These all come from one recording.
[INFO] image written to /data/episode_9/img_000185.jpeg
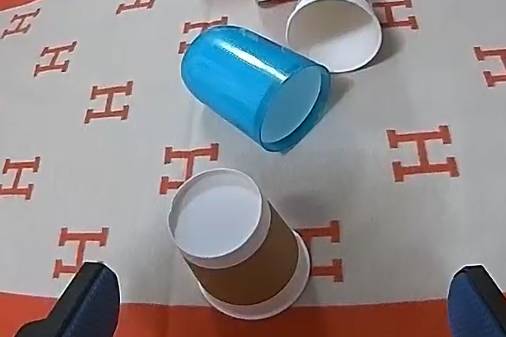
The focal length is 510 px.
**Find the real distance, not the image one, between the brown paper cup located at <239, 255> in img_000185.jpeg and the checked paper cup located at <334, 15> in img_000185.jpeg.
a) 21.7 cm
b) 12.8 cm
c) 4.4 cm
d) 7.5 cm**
a

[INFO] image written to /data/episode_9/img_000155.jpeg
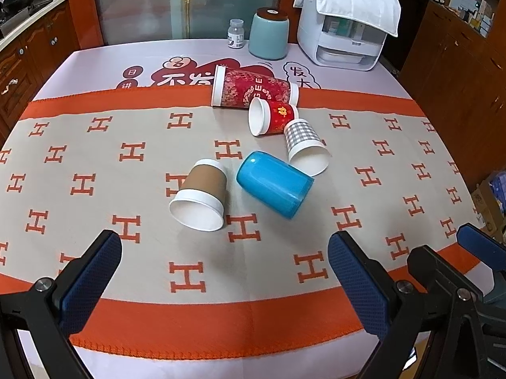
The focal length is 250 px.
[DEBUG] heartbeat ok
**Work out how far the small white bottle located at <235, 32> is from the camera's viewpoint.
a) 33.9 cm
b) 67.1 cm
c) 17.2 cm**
b

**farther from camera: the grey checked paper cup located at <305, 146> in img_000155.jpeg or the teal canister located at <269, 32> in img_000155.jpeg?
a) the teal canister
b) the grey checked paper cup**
a

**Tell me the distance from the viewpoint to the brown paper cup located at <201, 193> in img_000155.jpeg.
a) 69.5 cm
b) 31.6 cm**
b

